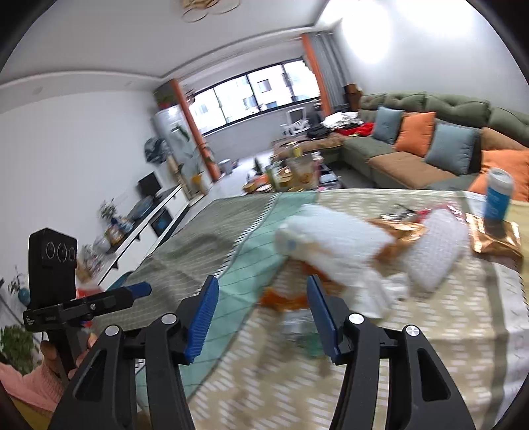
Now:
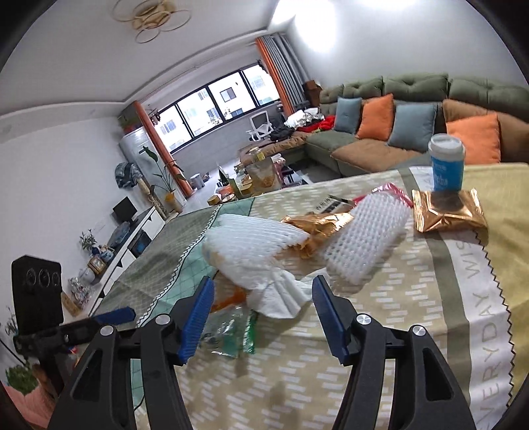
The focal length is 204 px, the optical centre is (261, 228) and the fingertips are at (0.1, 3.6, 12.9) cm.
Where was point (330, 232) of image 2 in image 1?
[409, 240]
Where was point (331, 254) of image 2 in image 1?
[410, 261]
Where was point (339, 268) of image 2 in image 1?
[418, 274]
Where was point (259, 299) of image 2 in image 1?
[353, 297]
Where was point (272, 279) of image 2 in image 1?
[365, 278]
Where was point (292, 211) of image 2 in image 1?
[360, 212]
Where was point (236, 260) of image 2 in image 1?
[341, 254]
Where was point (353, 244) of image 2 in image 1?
[430, 255]
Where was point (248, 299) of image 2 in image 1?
[343, 296]
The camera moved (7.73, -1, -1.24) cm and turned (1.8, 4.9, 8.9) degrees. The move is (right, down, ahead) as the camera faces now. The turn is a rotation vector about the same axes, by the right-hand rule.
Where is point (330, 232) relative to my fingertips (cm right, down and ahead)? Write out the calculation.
Match in image 1: (409, 240)
Lens distortion: too large to triangulate
Depth by eye ≈ 20.6 cm
Right of the camera ≈ 7.2 cm
Down from the camera ≈ 0.5 cm
Offset = (right, down, depth) - fingertips = (7.2, 0.5, 20.6) - (0.1, 3.6, 12.9) = (7.1, -3.1, 7.7) cm
Between the fingers? no
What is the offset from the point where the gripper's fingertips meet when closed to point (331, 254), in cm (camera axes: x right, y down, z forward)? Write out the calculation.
Match in image 1: (410, 261)
Lens distortion: too large to triangulate
Depth by eye ≈ 19.7 cm
Right of the camera ≈ 7.1 cm
Down from the camera ≈ 2.7 cm
Offset = (right, down, depth) - fingertips = (7.1, 2.7, 19.7) - (0.1, 3.6, 12.9) = (7.0, -0.9, 6.8) cm
Between the fingers? no
